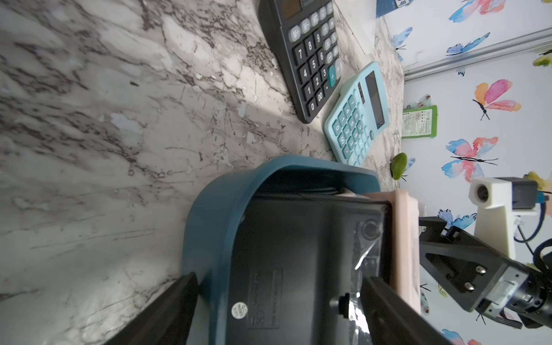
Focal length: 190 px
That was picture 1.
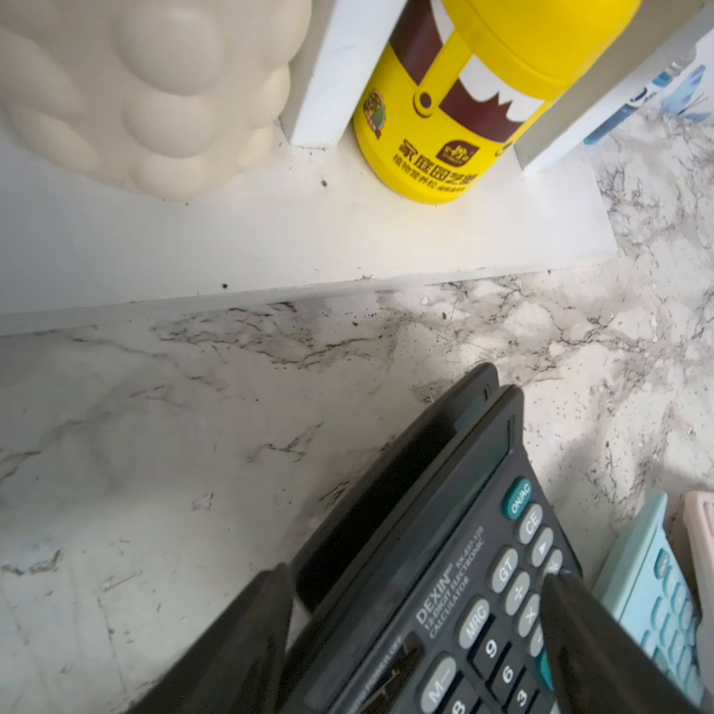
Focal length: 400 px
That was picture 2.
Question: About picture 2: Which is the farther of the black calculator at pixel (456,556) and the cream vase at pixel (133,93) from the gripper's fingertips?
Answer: cream vase

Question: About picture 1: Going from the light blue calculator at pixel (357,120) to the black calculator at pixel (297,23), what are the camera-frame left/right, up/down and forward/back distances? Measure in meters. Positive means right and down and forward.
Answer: [-0.102, -0.053, -0.115]

